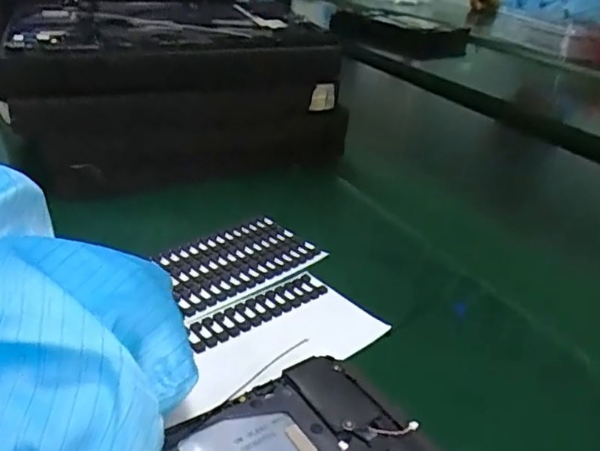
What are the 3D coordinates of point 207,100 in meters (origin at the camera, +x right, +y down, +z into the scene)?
(-0.071, -0.096, 0.421)

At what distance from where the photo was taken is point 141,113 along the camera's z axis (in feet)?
1.36

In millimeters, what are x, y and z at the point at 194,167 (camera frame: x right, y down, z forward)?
(-89, -48, 462)

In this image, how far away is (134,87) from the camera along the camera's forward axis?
0.40 m

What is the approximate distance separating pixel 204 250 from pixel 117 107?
135mm

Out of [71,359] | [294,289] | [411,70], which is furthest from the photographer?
[411,70]

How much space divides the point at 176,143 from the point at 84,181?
3.02 inches

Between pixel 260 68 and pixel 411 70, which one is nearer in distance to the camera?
pixel 260 68

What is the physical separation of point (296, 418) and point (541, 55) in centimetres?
100.9

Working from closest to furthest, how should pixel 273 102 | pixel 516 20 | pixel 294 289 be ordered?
pixel 294 289 < pixel 273 102 < pixel 516 20

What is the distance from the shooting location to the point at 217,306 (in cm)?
30.9

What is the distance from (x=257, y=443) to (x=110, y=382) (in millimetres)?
71

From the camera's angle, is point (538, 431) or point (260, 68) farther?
point (260, 68)

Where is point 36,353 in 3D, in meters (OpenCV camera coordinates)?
(-0.072, 0.035, 0.151)

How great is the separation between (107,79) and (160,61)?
3.9 centimetres

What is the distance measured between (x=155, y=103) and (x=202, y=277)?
15.7 cm

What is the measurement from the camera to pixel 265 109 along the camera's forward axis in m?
0.44

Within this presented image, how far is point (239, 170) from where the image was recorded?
1.566 feet

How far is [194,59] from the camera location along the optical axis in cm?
39.6

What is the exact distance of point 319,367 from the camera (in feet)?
0.78

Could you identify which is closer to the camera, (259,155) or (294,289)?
(294,289)

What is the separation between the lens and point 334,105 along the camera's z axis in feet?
1.53

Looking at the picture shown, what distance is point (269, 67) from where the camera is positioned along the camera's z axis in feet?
1.38
